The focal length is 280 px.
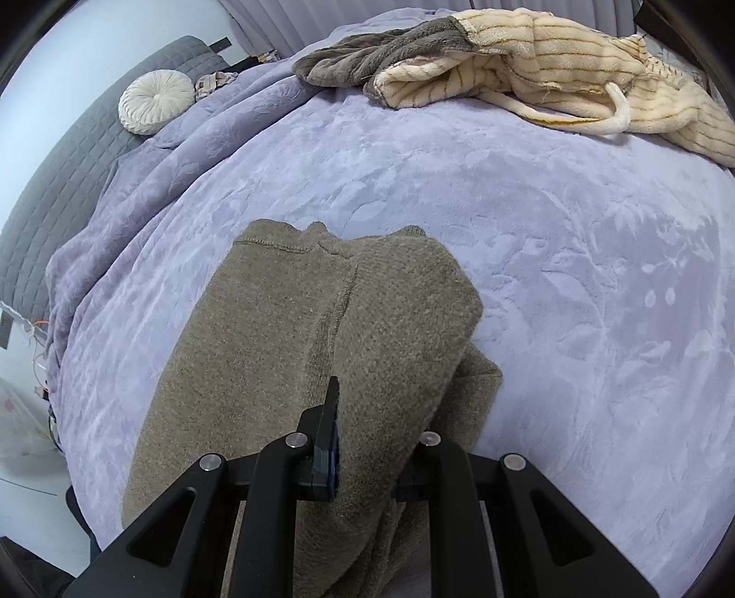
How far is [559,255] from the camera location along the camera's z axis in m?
0.14

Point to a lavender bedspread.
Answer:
(528, 239)

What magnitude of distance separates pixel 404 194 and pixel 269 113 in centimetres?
40.2

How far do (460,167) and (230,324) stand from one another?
20.2 cm

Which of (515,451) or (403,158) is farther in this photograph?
(403,158)

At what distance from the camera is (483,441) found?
0.13 meters

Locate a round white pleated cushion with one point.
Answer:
(156, 102)

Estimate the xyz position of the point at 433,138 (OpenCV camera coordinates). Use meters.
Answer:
(0.064, -0.154, 0.207)

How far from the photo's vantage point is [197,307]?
200 millimetres

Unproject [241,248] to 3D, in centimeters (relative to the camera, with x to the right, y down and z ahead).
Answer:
(-9.6, -5.4, 21.3)

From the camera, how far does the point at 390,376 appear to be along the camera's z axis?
0.281 ft

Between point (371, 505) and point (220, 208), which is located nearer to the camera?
point (371, 505)

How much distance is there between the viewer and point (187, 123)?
2.376 ft

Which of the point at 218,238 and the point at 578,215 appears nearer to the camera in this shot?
the point at 578,215

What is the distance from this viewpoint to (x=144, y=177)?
669 mm

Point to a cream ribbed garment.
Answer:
(574, 74)

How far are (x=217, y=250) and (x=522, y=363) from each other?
0.30 meters

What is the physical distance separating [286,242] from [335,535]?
0.608ft

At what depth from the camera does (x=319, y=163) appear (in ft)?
0.90

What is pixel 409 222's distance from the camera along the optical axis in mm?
187
